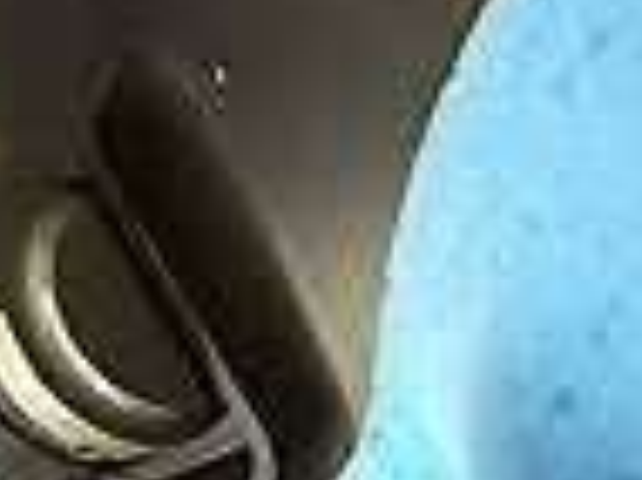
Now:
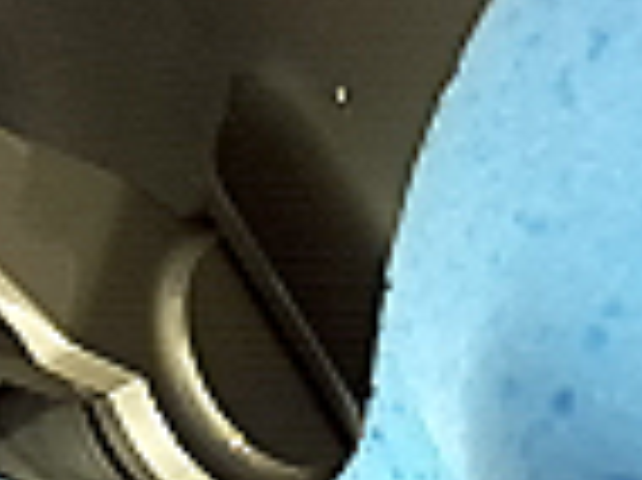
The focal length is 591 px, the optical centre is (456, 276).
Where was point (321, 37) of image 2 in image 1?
[205, 25]
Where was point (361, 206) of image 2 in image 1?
[237, 181]
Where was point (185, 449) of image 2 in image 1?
[43, 381]
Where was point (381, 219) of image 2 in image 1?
[257, 194]
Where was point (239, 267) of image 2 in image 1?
[116, 230]
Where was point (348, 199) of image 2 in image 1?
[225, 174]
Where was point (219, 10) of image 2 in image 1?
out of view
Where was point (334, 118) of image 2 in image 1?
[213, 97]
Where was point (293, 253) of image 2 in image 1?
[168, 220]
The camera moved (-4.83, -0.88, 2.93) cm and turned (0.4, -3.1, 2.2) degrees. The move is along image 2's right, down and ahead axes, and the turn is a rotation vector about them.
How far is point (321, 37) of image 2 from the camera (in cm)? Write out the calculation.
Same point in image 1: (205, 25)
Lens distortion: small
Corrected for the turn = (205, 25) rotated by (-0.4, 3.1, -2.2) degrees = (234, 44)
Shift in x = 234 - 321 = -87 px
Pixels from centre = 234 - 456 = -222 px
Depth = (focal length * move right - pixels from centre * move ahead) / shift = (591 * (-4.83) - (-222) * 2.93) / (-87) = (-2854.53 - (-650.46)) / (-87) = -2204.07 / (-87) = 25.3 cm
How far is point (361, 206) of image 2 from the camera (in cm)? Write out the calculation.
Same point in image 1: (237, 181)
Lens distortion: small
Corrected for the turn = (237, 181) rotated by (-0.4, 3.1, -2.2) degrees = (270, 195)
Shift in x = 270 - 361 = -91 px
Pixels from centre = 270 - 456 = -186 px
Depth = (focal length * move right - pixels from centre * move ahead) / shift = (591 * (-4.83) - (-186) * 2.93) / (-91) = (-2854.53 - (-544.98)) / (-91) = -2309.55 / (-91) = 25.4 cm
